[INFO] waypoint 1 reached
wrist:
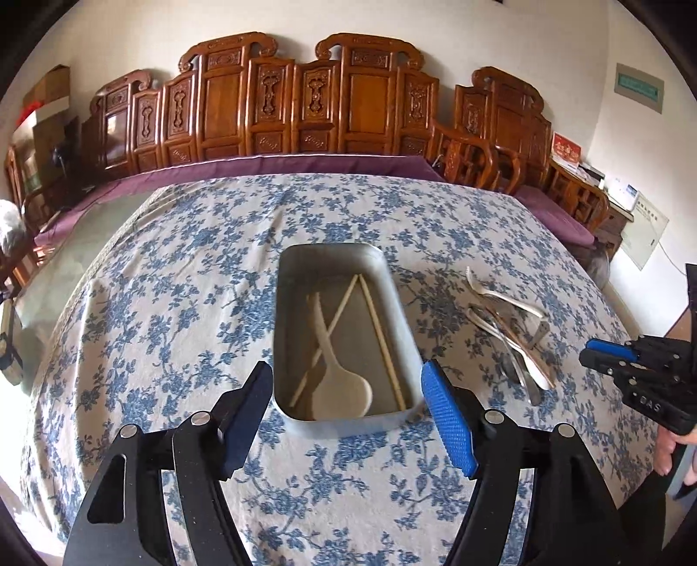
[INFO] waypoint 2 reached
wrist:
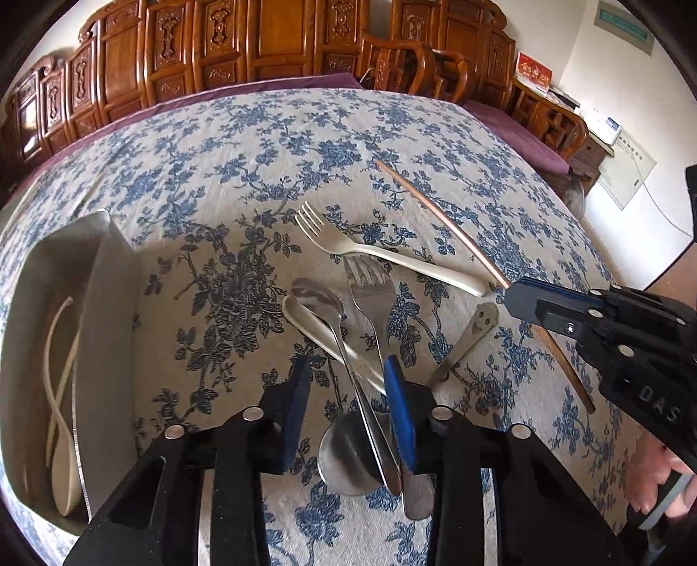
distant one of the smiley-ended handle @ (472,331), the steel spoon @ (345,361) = smiley-ended handle
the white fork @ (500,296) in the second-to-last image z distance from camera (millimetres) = 352
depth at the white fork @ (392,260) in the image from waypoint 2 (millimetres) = 188
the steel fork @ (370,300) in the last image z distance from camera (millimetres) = 157
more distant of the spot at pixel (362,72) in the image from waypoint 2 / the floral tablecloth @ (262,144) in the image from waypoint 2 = spot at pixel (362,72) in the image from waypoint 2
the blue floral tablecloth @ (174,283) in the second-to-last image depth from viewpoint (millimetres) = 325
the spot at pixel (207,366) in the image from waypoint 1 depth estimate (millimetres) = 248
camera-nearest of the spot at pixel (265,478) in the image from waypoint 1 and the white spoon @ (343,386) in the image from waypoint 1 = spot at pixel (265,478) in the image from waypoint 1
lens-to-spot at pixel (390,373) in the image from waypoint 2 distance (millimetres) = 106
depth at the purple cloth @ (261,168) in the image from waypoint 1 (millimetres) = 939
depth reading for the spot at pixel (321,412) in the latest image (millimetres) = 135
